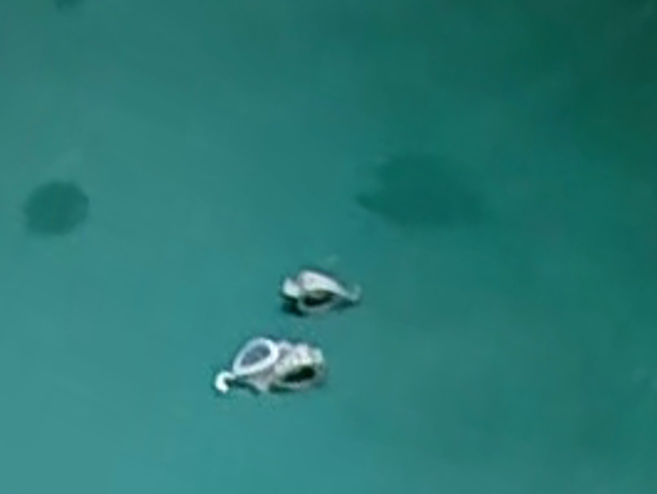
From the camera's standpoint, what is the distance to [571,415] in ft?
1.241

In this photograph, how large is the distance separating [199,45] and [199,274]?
0.333ft

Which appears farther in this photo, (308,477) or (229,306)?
(229,306)

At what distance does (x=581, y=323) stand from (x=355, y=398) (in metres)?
0.057

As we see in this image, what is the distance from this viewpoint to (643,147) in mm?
450

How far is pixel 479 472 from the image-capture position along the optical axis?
1.203ft

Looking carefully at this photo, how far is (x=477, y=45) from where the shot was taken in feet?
1.595

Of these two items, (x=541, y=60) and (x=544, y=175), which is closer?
(x=544, y=175)

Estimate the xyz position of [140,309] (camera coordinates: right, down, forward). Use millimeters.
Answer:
(-46, 15, 404)

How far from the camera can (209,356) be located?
1.273 feet

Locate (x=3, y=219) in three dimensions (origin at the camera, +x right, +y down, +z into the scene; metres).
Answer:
(-0.084, -0.007, 0.431)

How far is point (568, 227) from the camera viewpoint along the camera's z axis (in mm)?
417

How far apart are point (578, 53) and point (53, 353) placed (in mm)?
186

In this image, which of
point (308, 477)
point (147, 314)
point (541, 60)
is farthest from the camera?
point (541, 60)

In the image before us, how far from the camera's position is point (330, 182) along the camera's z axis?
44.2 cm

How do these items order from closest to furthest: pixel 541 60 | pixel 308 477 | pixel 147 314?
pixel 308 477, pixel 147 314, pixel 541 60

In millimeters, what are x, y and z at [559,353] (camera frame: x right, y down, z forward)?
(53, 25, 388)

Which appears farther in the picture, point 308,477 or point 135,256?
point 135,256

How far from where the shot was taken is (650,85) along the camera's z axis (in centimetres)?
47.9

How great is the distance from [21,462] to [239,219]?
0.097 meters

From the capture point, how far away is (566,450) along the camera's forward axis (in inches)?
14.62

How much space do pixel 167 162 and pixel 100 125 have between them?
2.5cm

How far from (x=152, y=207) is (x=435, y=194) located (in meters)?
0.073
